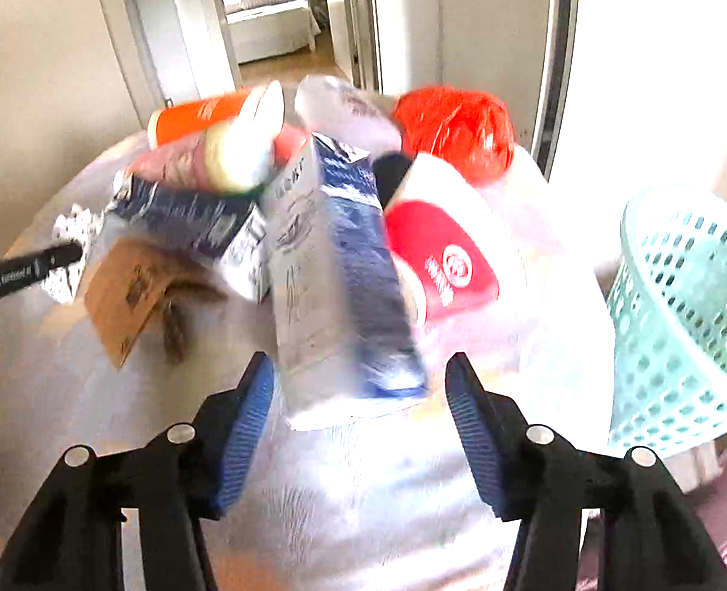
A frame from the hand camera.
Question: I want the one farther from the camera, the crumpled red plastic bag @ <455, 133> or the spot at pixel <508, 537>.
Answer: crumpled red plastic bag @ <455, 133>

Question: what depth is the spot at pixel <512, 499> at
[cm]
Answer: 6.4

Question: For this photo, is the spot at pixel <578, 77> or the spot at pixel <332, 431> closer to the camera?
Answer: spot at pixel <332, 431>

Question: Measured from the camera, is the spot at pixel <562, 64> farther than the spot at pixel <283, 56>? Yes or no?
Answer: No

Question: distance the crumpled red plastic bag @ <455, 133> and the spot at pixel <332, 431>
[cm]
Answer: 20.7

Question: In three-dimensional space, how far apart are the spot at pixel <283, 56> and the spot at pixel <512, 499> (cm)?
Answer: 386.6

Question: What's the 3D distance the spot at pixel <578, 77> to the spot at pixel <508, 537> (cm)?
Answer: 58.7

